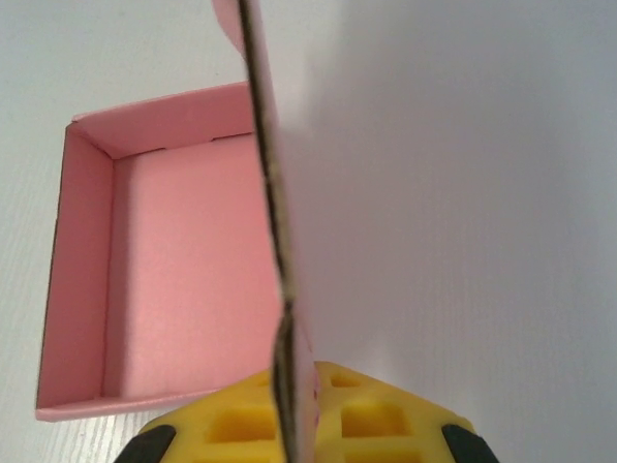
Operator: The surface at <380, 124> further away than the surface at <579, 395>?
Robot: Yes
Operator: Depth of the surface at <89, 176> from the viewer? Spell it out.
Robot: Eight inches
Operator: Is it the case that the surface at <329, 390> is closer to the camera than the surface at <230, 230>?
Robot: Yes
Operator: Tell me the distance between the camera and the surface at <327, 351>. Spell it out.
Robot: Eight inches
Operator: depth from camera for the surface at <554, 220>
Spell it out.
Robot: Eight inches
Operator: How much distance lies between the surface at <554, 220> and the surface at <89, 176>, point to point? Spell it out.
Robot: Ten inches
